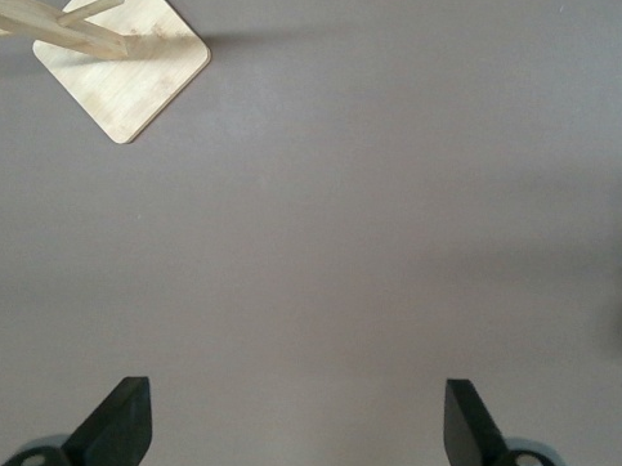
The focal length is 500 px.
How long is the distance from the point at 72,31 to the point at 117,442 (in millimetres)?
454

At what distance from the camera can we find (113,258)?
64.2cm

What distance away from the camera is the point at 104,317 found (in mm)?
660

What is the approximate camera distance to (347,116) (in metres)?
0.572

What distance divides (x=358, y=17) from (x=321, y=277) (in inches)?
12.01

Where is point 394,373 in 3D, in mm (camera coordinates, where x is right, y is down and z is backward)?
(105, 175, -622)

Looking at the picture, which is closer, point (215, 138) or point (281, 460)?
point (215, 138)

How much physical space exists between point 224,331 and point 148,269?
4.87 inches

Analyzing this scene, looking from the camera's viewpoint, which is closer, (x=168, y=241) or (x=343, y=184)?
(x=343, y=184)

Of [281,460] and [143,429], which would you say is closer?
[143,429]

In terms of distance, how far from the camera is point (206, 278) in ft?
2.071

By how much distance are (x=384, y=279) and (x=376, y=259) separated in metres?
0.027

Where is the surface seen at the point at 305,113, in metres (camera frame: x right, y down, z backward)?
(-0.006, -0.139, -0.578)

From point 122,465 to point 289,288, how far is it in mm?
485

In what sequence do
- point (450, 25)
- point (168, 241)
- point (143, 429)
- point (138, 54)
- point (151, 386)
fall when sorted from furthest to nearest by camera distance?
point (151, 386), point (168, 241), point (138, 54), point (450, 25), point (143, 429)

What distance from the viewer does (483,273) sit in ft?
1.919

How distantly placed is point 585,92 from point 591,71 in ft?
0.074

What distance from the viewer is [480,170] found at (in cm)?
56.4

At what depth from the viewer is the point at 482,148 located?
55.9 cm

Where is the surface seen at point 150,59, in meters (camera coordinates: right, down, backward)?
(-0.188, -0.203, -0.583)

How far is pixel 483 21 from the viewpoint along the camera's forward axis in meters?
0.534

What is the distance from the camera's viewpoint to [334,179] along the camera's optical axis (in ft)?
1.928

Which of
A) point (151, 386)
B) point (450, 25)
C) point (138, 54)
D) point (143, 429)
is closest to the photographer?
point (143, 429)
